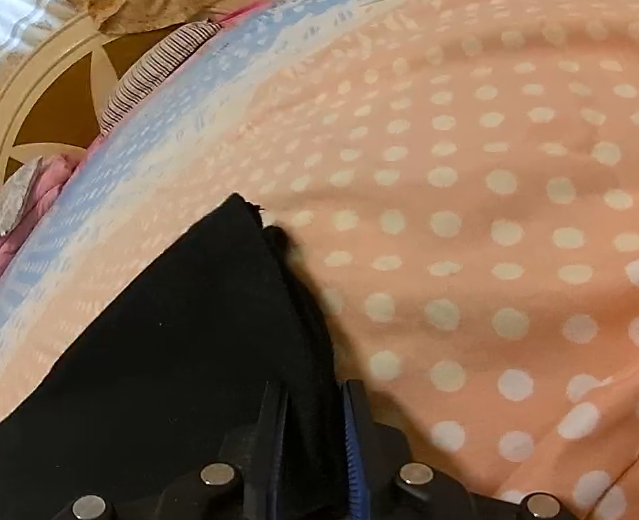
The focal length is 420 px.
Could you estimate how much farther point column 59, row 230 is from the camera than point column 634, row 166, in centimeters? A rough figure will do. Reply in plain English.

Behind point column 634, row 166, at a greater camera distance, sits point column 59, row 230, by 73 centimetres.

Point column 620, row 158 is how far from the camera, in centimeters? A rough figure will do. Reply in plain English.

Looking through the camera, point column 620, row 158 is about 13 centimetres away.

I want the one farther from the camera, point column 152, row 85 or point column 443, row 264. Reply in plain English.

Between point column 443, row 264 and point column 152, row 85, the one that lies farther from the camera is point column 152, row 85.

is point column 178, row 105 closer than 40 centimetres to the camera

no

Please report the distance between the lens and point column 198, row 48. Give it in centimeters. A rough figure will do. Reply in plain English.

Looking through the camera, point column 198, row 48 is about 137 centimetres away.

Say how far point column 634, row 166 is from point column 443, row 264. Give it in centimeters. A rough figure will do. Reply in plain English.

The distance of point column 634, row 166 from point column 443, row 264 is about 9 centimetres.

